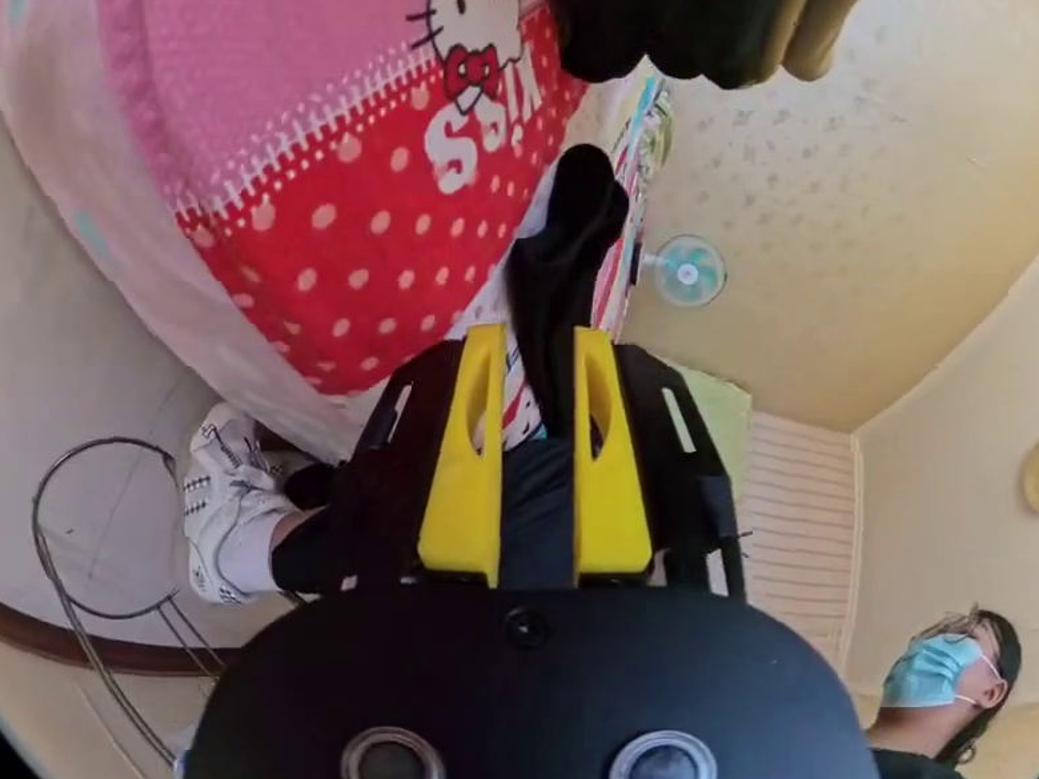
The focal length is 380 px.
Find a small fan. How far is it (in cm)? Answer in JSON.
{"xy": [688, 268], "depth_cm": 165.8}
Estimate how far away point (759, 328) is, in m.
2.106
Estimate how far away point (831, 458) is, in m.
2.478
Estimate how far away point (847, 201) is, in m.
1.325
